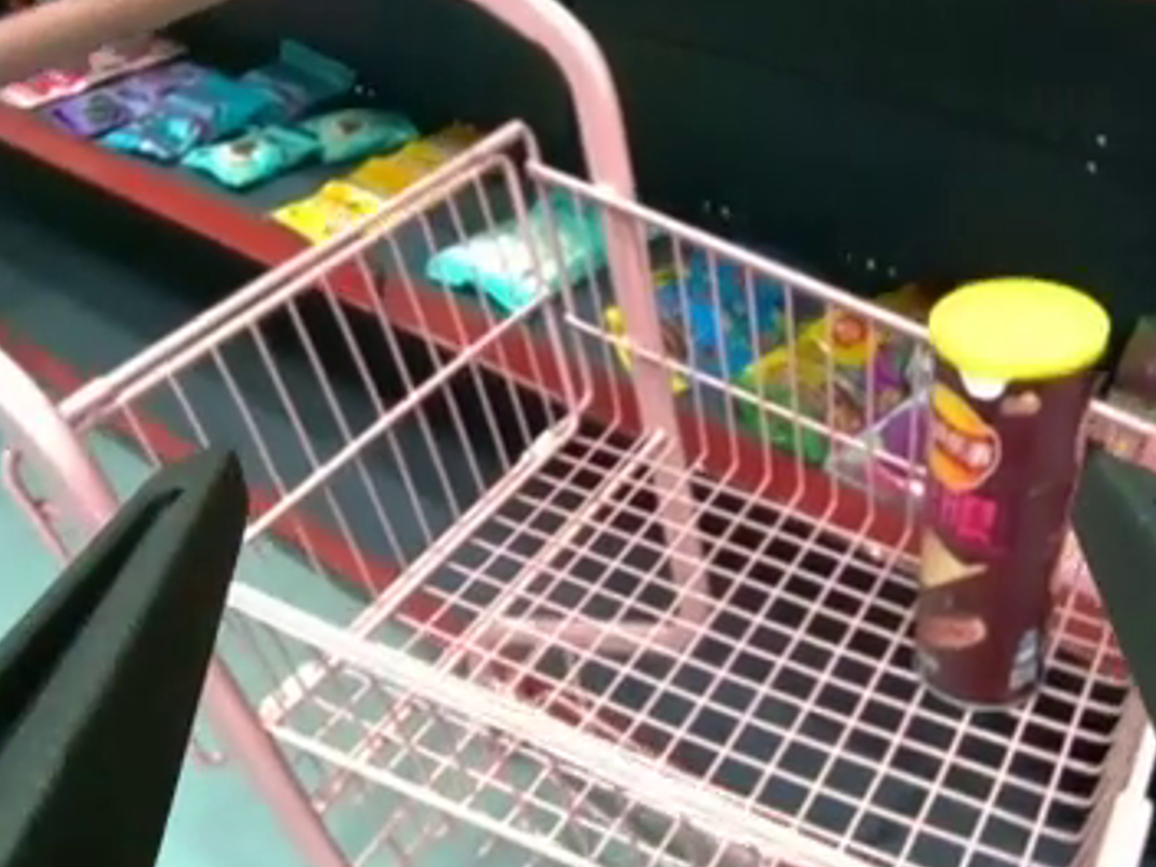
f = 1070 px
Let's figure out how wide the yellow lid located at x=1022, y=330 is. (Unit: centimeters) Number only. 6.8
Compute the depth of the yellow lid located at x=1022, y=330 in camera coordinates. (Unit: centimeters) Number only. 42.8
